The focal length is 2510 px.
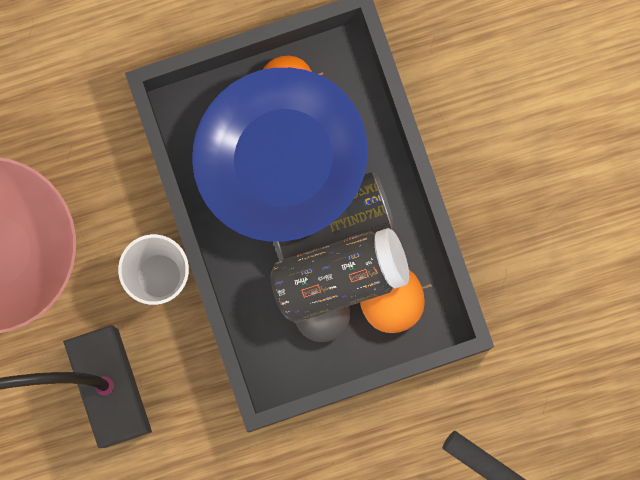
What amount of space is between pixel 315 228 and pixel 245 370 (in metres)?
0.18

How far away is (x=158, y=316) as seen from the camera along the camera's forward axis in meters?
2.58

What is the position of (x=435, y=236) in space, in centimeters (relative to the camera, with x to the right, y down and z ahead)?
(11.9, -0.4, 257.8)

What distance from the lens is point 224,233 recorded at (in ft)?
8.46

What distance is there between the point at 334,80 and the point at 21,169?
33.5 centimetres

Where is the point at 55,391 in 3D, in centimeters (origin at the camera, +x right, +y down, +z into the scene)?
(-27.0, 15.5, 256.8)

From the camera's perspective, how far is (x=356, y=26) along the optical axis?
8.522 ft

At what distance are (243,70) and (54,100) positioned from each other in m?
0.20

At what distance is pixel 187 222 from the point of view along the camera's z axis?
250.8 cm

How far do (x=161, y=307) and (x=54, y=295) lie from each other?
116 mm

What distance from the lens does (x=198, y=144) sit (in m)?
2.52

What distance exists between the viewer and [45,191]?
254.5cm

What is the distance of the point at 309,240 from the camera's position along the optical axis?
251.5cm

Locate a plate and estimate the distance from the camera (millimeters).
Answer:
[280, 154], 2523 millimeters

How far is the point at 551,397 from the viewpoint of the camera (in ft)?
8.42
